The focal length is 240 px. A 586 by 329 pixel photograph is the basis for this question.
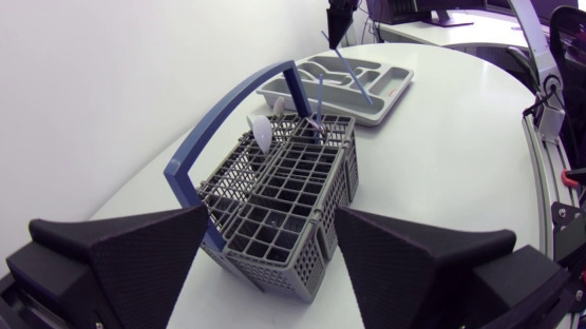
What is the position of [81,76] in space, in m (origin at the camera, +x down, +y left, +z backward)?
(-0.211, 0.523, -0.390)

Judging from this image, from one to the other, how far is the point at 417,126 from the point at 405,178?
0.152 meters

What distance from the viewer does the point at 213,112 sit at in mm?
186

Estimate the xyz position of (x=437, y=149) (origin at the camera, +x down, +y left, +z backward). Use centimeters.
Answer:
(-2.4, -26.4, -37.9)

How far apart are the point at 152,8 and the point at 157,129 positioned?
36.5 cm

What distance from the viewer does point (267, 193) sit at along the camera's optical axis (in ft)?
0.798

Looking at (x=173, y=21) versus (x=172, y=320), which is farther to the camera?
(x=173, y=21)

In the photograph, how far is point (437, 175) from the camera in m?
0.339

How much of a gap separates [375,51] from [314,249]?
86.7 cm

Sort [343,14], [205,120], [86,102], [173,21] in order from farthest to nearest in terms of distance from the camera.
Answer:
1. [173,21]
2. [86,102]
3. [343,14]
4. [205,120]

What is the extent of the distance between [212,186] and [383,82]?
1.676 ft

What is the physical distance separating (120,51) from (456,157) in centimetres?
80.6

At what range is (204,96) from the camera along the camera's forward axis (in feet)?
2.383

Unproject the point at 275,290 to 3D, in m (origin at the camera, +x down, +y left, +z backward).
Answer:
(0.147, 0.019, -0.251)

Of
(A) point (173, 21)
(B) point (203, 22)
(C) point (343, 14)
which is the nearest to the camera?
(C) point (343, 14)

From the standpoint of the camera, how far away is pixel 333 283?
0.265 meters

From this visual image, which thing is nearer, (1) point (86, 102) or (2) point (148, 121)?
(1) point (86, 102)

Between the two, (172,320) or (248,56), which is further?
(248,56)

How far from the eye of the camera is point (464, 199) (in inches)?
11.43

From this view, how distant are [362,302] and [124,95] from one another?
68.5cm

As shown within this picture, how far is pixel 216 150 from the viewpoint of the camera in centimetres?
55.8

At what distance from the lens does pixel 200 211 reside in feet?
0.318

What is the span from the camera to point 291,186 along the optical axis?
245 millimetres
